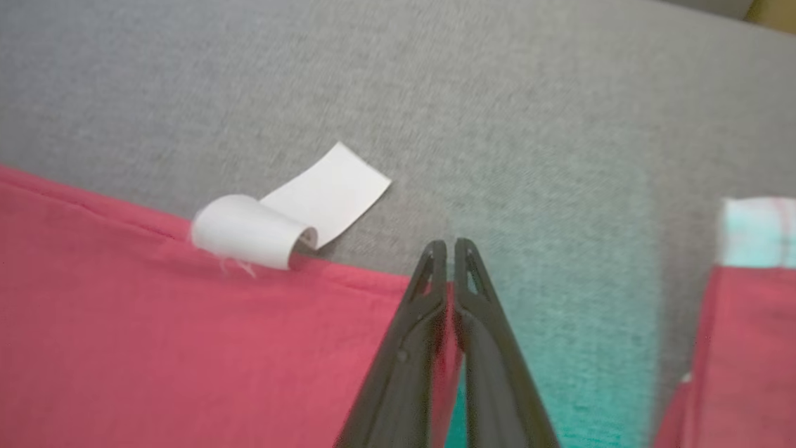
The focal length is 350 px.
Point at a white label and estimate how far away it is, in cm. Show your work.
Location: (290, 220)
Edges: (212, 252), (381, 173)
Span in the image = sqrt((381 - 212)^2 + (252 - 173)^2) = 187 px
Actual span ≈ 5.5 cm
Depth = focal length * actual span / span in the image = 350 * 5.5 / 187 = 10.3 cm
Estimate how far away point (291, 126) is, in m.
0.12
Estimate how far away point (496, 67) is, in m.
0.14
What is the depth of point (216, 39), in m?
0.14
